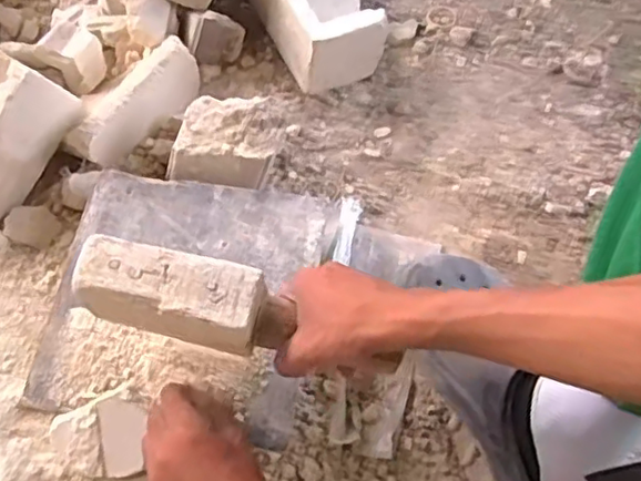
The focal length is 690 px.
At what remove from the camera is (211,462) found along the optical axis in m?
0.484

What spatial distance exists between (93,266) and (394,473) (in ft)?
1.139

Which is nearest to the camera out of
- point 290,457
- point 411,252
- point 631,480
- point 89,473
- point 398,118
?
point 631,480

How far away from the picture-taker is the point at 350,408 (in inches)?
26.19

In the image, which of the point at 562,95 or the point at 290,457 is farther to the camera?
the point at 562,95

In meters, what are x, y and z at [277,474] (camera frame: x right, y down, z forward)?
(-0.039, 0.205, 0.612)

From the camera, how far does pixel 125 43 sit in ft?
2.674

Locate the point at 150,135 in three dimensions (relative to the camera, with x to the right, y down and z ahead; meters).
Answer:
(-0.201, -0.124, 0.790)

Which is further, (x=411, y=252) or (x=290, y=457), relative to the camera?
(x=411, y=252)

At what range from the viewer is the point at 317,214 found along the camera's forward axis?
2.222 feet

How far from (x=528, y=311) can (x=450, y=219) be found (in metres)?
0.359

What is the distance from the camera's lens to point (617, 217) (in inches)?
19.44

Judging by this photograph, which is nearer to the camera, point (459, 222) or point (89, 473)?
point (89, 473)

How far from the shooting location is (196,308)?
488 mm

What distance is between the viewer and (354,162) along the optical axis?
2.624 feet

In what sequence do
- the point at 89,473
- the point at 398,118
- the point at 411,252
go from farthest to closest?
the point at 398,118 > the point at 411,252 > the point at 89,473

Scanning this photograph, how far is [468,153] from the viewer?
811 millimetres

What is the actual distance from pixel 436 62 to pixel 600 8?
0.220 metres

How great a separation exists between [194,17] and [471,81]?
0.345 metres

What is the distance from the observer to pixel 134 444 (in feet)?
1.851

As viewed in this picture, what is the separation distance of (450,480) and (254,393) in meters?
0.200

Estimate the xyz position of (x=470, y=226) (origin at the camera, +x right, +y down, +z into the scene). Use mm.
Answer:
(162, -16, 768)

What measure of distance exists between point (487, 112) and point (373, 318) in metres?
0.450
